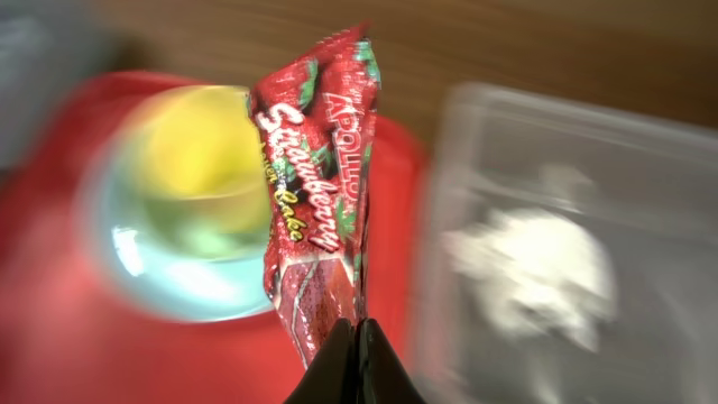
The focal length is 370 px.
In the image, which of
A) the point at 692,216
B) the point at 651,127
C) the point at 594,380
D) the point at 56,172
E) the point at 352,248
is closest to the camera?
the point at 352,248

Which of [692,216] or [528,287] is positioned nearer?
[528,287]

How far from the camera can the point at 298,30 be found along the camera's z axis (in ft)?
1.224

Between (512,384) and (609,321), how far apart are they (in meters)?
0.096

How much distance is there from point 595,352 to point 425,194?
0.167m

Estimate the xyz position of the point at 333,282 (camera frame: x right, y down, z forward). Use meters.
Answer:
(-0.006, 0.023, 0.104)

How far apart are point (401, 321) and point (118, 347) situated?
186mm

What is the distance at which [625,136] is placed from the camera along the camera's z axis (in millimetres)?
230

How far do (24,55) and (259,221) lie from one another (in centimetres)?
22.9

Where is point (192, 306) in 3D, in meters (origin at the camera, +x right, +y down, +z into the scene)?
(-0.109, 0.071, 0.241)

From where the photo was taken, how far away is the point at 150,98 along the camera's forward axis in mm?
315

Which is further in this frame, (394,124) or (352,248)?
(394,124)

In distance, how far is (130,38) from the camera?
1.138 ft

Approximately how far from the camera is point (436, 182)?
12.02 inches

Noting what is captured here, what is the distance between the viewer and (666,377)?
0.258 m

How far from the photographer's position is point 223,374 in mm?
233

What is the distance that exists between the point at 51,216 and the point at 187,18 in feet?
0.743

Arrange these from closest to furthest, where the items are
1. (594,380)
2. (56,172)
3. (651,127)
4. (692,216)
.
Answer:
1. (651,127)
2. (594,380)
3. (56,172)
4. (692,216)

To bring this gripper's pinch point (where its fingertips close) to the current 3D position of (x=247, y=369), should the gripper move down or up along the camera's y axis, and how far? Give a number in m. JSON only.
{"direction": "down", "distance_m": 0.075}

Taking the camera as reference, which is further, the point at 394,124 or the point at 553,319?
the point at 394,124

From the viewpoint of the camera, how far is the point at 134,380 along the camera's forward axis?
0.742 feet

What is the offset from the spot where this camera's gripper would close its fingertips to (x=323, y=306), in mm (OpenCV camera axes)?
(-9, -4, 10)

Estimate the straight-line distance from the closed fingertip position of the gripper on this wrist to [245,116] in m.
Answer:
0.157

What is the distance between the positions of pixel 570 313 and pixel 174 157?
271mm

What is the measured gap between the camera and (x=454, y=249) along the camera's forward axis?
0.891 feet

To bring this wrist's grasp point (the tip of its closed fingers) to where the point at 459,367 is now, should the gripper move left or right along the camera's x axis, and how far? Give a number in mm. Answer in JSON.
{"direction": "right", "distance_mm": 69}

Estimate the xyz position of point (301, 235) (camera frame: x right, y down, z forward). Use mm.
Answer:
(-16, 10, 108)
